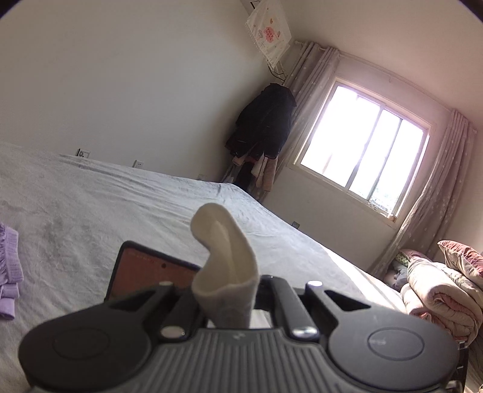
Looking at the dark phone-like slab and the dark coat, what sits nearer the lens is the dark phone-like slab.
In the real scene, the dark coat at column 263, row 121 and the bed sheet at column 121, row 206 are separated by 2037 mm, point to point.
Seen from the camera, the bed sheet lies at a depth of 576 mm.
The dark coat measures 571 mm across.
